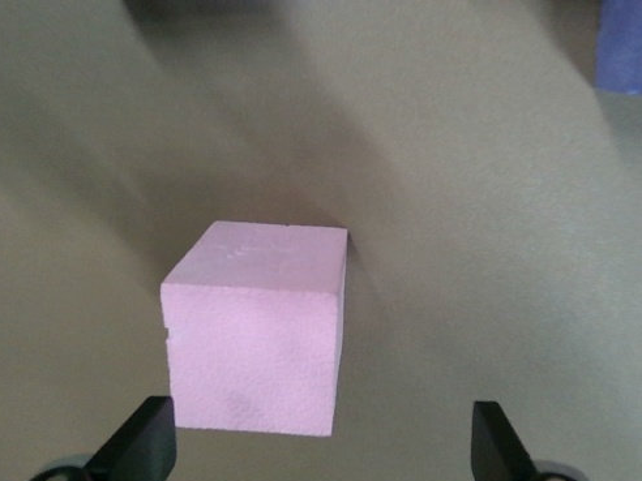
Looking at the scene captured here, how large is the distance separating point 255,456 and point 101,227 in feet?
0.466

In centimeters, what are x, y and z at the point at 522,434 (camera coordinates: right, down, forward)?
(10.5, 10.1, 25.5)

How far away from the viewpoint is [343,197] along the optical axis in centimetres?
21.9

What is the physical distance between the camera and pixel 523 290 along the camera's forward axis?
22.7 centimetres

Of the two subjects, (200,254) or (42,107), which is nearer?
(200,254)

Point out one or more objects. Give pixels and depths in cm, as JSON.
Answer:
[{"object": "pink block", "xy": [255, 329], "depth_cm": 17.2}]

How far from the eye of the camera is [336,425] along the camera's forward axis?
10.29 inches

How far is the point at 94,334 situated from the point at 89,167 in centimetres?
8.3

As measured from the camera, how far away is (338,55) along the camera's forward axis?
199 mm

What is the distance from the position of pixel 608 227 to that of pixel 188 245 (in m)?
0.187

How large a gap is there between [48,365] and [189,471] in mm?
92

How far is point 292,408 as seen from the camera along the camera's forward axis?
183 millimetres

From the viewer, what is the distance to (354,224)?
223mm

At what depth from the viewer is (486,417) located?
134 mm

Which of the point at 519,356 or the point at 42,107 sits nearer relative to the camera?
the point at 42,107

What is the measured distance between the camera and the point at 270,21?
0.197 meters

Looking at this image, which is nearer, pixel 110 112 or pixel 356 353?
pixel 110 112

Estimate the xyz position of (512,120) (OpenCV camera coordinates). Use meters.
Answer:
(0.078, -0.049, 0.201)
